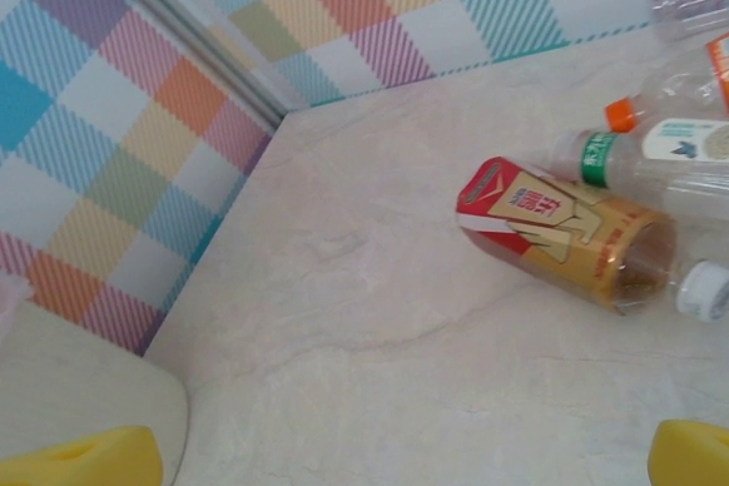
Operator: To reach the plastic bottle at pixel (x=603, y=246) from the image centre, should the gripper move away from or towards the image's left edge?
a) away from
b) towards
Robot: a) away from
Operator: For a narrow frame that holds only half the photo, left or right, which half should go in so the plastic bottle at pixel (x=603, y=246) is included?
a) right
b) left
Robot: a) right
